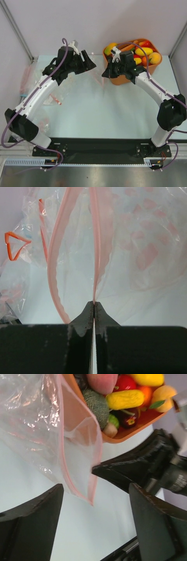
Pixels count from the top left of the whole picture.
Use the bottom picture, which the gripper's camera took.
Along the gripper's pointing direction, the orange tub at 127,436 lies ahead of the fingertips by 22.3cm.
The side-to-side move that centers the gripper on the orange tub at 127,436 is 8.4cm to the right.
